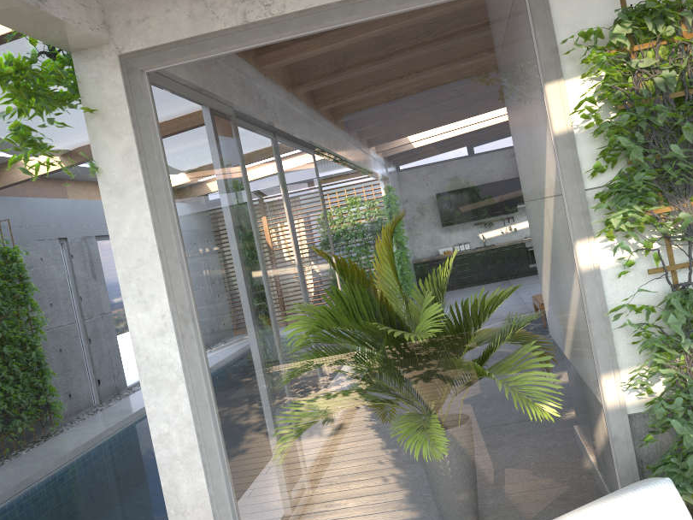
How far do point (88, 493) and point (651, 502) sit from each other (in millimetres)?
5658

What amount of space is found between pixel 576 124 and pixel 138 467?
5.76m

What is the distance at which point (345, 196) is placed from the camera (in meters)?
3.24

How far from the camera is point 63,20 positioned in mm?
2914

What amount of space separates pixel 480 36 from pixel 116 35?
5.11ft

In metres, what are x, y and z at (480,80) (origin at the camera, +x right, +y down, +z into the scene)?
(0.56, -0.74, 3.13)

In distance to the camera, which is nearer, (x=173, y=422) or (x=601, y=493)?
(x=601, y=493)

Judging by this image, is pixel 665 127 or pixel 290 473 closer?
pixel 665 127

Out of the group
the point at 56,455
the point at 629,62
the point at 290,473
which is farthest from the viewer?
the point at 56,455

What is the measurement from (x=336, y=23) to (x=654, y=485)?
2.14m

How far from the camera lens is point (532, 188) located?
3122 mm

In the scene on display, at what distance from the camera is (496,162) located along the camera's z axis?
124 inches

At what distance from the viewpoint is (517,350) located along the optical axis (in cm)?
317

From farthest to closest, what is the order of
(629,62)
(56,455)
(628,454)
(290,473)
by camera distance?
(56,455) > (290,473) > (628,454) > (629,62)

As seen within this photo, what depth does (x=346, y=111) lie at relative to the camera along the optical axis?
127 inches

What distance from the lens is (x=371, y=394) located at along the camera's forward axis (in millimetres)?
3275

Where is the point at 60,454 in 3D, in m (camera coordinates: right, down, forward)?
(-3.09, 2.10, 8.26)

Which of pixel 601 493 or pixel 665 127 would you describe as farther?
pixel 601 493

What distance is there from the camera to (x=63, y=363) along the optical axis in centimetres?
1033

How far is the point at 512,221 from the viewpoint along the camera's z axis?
3142mm

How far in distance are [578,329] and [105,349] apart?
379 inches

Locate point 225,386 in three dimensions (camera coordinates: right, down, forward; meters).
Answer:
(-0.54, 0.56, 3.37)

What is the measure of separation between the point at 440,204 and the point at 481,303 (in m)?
0.45
